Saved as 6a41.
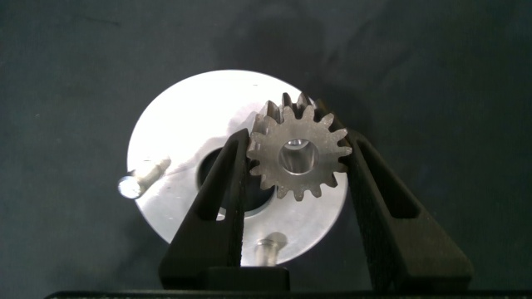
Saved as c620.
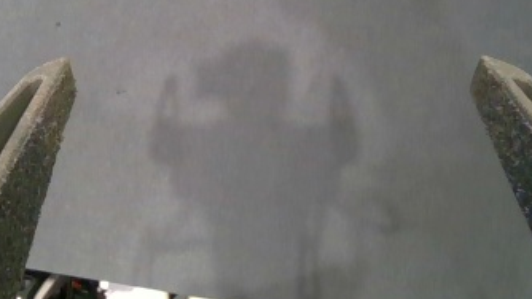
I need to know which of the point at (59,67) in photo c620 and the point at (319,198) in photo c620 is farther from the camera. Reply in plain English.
The point at (319,198) in photo c620, I'd say.
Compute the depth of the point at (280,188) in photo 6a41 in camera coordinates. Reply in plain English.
About 10.8cm from the camera.
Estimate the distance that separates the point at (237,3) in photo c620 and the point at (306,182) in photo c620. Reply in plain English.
Estimated: 12.4cm.
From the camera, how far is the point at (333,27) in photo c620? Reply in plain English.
It's about 32.6cm away.
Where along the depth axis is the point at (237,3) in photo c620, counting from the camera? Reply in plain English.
31.9cm from the camera.
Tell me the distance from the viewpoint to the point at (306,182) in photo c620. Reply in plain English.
The camera is 34.6cm from the point at (306,182) in photo c620.
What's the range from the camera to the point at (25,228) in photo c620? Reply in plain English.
It's 9.6cm away.
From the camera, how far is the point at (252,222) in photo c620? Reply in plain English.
Close to 35.0cm.
